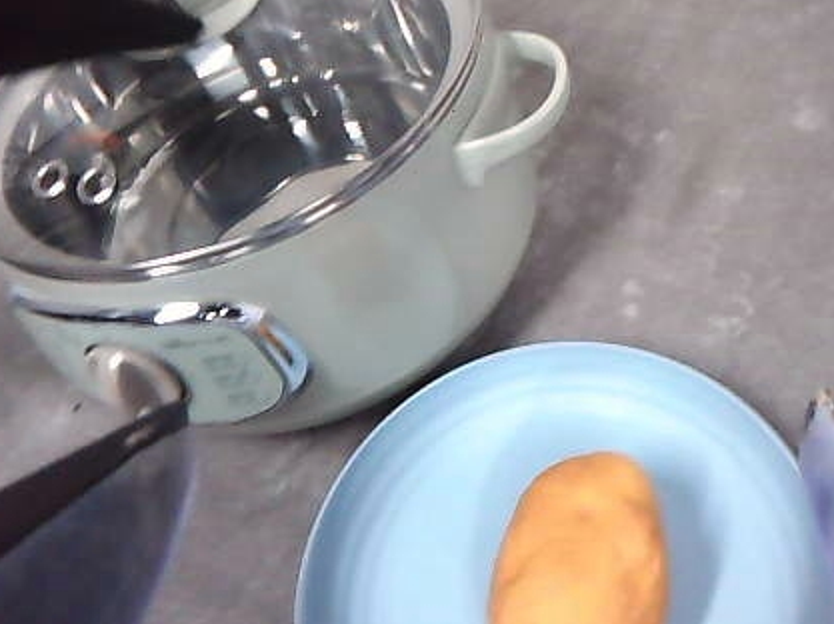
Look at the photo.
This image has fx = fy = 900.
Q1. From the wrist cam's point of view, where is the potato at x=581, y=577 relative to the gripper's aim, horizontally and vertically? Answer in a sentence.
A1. Move 3 cm to the right and 13 cm down to align with the potato at x=581, y=577.

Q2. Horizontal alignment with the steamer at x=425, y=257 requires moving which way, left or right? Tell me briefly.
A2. Should be left.

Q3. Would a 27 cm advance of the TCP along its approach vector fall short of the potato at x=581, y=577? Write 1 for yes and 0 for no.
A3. 0

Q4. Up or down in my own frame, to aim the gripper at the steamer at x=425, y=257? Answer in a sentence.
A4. For pointing at the steamer at x=425, y=257, the required vertical shift in the tool frame is down.

